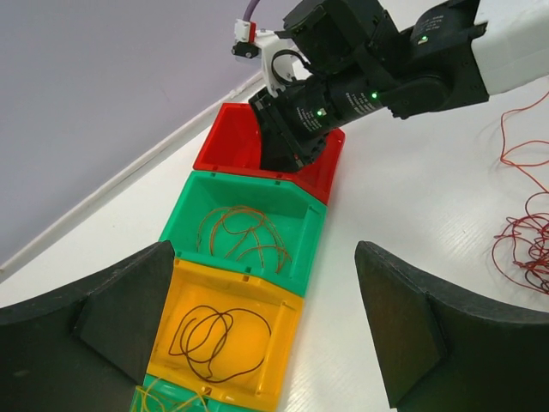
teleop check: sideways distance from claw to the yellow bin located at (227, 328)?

left by 53 millimetres

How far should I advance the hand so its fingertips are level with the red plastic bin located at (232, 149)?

308 millimetres

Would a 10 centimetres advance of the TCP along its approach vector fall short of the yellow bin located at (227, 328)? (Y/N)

N

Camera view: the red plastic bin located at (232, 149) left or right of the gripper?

left

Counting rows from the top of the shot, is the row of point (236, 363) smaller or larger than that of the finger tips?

larger

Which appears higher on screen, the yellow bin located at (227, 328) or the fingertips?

the fingertips

